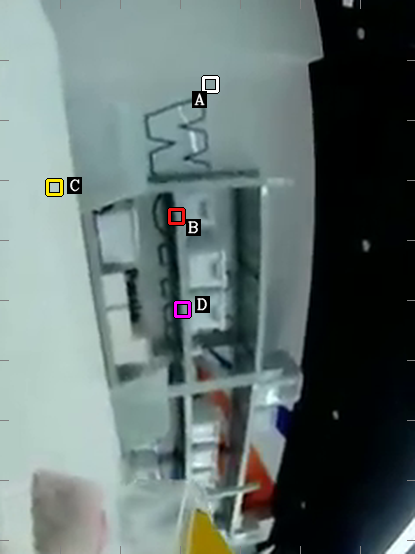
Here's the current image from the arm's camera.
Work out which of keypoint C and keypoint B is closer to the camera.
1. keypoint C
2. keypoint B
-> 1
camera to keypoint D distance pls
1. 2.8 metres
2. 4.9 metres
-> 1
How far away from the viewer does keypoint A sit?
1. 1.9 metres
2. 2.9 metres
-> 2
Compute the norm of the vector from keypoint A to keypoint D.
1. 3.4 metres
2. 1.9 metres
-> 2
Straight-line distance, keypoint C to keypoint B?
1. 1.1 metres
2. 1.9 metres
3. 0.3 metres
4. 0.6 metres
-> 2
